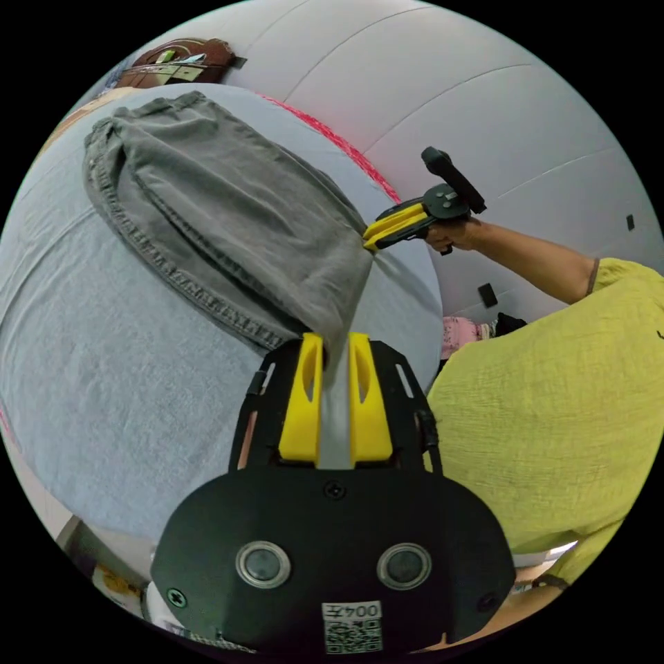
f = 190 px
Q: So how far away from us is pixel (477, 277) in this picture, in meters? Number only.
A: 1.306
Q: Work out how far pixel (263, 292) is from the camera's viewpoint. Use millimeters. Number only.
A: 215
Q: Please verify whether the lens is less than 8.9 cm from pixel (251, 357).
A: Nope.
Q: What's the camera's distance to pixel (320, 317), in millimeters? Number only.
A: 261
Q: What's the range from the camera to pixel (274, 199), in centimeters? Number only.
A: 29.7
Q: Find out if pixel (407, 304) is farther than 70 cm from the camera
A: Nope.
